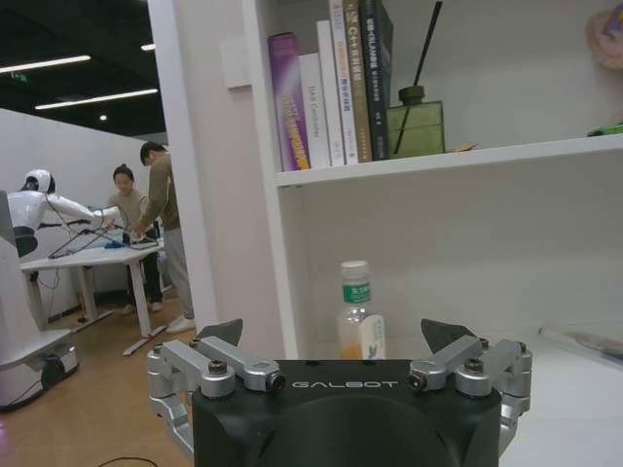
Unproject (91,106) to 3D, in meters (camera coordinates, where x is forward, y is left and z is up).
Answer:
(5.630, 3.289, 1.957)

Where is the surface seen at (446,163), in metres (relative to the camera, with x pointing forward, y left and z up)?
(0.505, -0.176, 0.099)

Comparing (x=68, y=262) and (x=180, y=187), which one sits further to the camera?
(x=68, y=262)

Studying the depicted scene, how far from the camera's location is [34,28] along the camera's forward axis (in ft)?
17.13

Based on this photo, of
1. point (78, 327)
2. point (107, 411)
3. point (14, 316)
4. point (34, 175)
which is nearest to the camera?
point (107, 411)

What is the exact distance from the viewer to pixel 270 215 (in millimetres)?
538

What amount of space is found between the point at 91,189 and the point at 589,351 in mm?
5219

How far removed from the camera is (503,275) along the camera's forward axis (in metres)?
0.75

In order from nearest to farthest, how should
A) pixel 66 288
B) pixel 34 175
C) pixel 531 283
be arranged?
pixel 531 283, pixel 34 175, pixel 66 288

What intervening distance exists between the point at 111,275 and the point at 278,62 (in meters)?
4.51

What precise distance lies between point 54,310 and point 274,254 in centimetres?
426.8

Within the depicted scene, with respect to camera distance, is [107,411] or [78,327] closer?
[107,411]

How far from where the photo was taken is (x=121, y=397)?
2.21 meters

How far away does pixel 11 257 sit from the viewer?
7.450 ft

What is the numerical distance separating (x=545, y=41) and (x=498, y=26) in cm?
8.7

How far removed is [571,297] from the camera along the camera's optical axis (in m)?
0.74

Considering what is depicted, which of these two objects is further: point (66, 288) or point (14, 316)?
point (66, 288)

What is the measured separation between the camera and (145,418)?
1961mm

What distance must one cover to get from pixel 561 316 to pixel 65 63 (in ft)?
23.91

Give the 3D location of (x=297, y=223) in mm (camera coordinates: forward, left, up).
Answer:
(689, 28, 27)

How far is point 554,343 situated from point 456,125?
43.6cm

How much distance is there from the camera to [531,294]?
29.48 inches

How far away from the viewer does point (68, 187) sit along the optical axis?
433.3 centimetres
